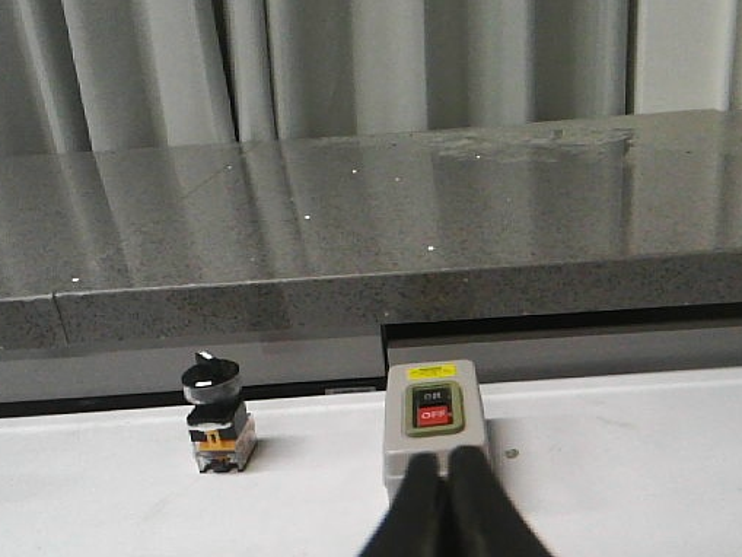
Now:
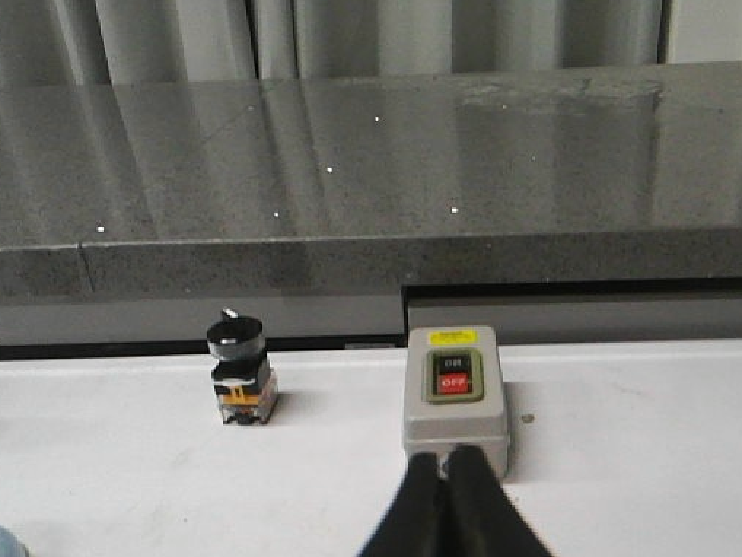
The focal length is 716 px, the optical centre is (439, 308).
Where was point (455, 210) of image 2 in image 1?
[431, 248]
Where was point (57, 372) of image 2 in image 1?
[29, 428]
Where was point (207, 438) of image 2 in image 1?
[182, 488]
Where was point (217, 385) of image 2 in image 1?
[193, 430]
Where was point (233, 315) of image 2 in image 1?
[209, 357]
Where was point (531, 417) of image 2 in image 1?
[515, 452]
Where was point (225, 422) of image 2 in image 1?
[201, 470]
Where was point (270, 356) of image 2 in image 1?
[247, 403]
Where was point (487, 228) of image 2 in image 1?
[463, 264]
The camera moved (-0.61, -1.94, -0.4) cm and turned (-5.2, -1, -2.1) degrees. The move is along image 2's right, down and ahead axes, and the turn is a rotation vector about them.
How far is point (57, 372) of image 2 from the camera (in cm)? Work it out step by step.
Match in image 1: (29, 428)
Lens distortion: small
Without the rotation = (29, 428) rotated by (5.2, 1, 2.1) degrees = (47, 347)
Disparity in y = 347 − 372 = -25 px
Pixels from centre = 347 − 308 = 39 px
Depth = (focal length × move down − pixels from centre × move ahead) / disparity = (716 × (-1.94) − 39 × (-0.4)) / (-25) = (-1389.04 − (-15.6)) / (-25) = -1373.44 / (-25) = 54.9 cm
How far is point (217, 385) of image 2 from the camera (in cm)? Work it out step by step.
Match in image 1: (193, 430)
Lens distortion: small
Without the rotation = (193, 430) rotated by (5.2, 1, 2.1) degrees = (206, 355)
Disparity in y = 355 − 385 = -30 px
Pixels from centre = 355 − 308 = 47 px
Depth = (focal length × move down − pixels from centre × move ahead) / disparity = (716 × (-1.94) − 47 × (-0.4)) / (-30) = (-1389.04 − (-18.8)) / (-30) = -1370.24 / (-30) = 45.7 cm
